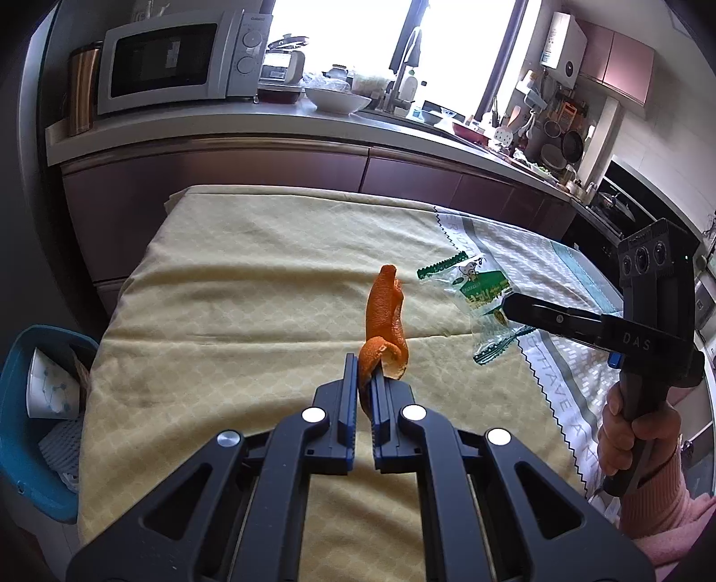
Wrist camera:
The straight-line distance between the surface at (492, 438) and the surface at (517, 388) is 188 millimeters.
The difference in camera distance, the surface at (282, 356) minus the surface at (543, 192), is -851 millimeters.
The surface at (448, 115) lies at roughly 1150 millimeters from the camera.
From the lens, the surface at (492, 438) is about 63 millimeters away.
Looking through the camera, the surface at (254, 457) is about 64 millimeters away.
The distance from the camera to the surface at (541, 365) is 240 millimeters.
